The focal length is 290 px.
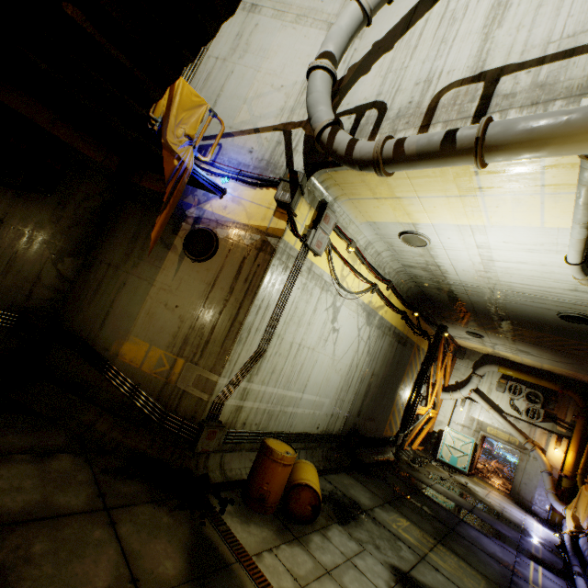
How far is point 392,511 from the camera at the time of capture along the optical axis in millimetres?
8336

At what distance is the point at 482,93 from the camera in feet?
15.4

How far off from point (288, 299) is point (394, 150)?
12.7 ft

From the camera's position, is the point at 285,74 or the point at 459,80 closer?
the point at 459,80

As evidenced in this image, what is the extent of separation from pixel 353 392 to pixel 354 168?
7.77 meters

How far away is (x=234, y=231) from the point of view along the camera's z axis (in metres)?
6.78

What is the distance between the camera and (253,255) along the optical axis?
21.7ft

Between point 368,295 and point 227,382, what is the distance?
559cm

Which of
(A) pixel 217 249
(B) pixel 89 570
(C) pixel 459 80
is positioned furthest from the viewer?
(A) pixel 217 249

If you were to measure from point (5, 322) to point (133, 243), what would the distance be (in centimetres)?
301

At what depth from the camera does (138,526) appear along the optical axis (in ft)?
14.2

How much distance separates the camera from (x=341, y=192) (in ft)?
23.9

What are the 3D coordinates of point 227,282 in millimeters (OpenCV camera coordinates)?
(-1489, -257, 6570)

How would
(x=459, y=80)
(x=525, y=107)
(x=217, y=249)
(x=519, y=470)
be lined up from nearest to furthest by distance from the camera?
(x=525, y=107), (x=459, y=80), (x=217, y=249), (x=519, y=470)

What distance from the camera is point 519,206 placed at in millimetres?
5305

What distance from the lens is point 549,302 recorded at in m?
8.42

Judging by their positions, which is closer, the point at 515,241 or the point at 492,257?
the point at 515,241

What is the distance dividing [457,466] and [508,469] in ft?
40.4

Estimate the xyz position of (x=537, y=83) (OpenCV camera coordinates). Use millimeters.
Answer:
(3484, -3023, 4215)

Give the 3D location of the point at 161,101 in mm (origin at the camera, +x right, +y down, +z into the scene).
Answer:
(-2672, -3874, 5918)

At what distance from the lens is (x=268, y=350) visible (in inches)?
278

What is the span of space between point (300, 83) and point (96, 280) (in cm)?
689

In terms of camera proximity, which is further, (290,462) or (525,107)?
(290,462)
